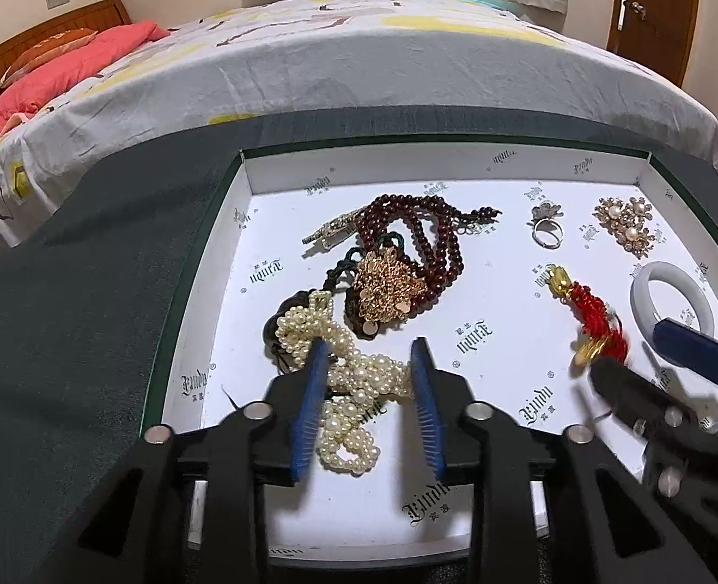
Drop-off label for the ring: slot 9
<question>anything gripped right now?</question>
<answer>Nothing clearly gripped; jaws open around pearl beads</answer>
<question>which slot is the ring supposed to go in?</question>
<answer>The ring goes in slot 9.</answer>
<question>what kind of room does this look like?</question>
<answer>It looks like a bedroom, with a bed behind the work area.</answer>
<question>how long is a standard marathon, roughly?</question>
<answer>About 42.2 km</answer>
<question>From the camera's point of view, how much farther is the pearl-and-gold brooch near (x=626, y=224) than the spot at (x=340, y=433)? Use a full sentence.</question>
<answer>From the camera, the pearl-and-gold brooch near (x=626, y=224) is more distant than the spot at (x=340, y=433) by 1.9 inches.</answer>
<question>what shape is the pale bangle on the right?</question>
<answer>It's a round ring with an open middle.</answer>
